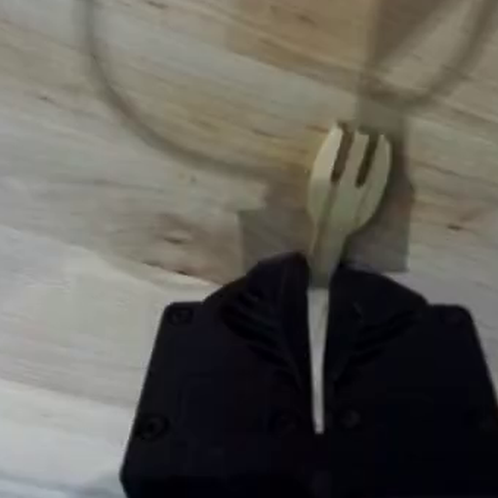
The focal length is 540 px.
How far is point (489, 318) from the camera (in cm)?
22.2
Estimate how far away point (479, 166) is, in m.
0.183
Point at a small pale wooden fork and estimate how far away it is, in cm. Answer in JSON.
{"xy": [355, 155], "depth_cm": 17.4}
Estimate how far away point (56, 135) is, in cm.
18.1
